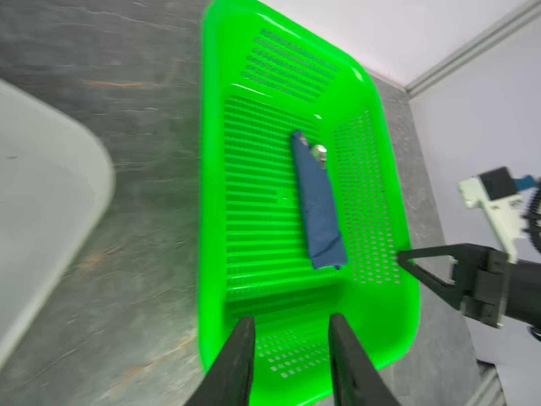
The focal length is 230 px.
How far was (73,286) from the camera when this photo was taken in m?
0.206

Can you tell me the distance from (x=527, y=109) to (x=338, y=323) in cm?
70.8

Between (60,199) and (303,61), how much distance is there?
1.001ft

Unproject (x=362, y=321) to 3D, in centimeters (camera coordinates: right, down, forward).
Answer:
(12.4, 14.7, 29.7)

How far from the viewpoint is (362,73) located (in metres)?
0.325

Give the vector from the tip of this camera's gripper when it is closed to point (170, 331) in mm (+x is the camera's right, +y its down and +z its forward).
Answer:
(-103, 67, 137)

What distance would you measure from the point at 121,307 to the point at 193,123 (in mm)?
201

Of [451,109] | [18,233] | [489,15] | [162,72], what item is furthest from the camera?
[451,109]

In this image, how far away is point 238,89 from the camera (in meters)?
0.330

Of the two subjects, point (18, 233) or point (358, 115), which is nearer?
point (18, 233)

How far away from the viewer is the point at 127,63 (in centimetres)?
27.3

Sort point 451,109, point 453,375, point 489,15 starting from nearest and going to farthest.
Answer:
point 453,375 → point 489,15 → point 451,109

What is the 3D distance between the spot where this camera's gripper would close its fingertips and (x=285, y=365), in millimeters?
152

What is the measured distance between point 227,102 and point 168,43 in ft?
0.322

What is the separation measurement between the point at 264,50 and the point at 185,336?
318 mm

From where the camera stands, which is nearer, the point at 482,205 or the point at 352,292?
the point at 482,205

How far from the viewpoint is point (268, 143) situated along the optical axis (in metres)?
0.340

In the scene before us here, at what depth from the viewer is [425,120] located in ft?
2.114

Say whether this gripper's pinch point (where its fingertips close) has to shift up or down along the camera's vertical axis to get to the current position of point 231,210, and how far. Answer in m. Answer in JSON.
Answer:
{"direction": "up", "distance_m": 0.041}

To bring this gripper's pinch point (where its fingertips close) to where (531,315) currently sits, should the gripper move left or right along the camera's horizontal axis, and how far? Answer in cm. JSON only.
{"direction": "right", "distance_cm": 23.2}

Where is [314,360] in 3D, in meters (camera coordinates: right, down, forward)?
(0.044, 0.145, 0.225)

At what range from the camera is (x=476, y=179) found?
23.1 centimetres

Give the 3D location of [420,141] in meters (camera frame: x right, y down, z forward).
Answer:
(0.455, -0.175, 0.654)

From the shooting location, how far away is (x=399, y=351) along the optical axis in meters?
0.246

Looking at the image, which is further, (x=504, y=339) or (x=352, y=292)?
(x=504, y=339)

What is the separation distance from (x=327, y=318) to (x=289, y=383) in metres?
0.130

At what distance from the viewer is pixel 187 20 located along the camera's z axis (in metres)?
0.327
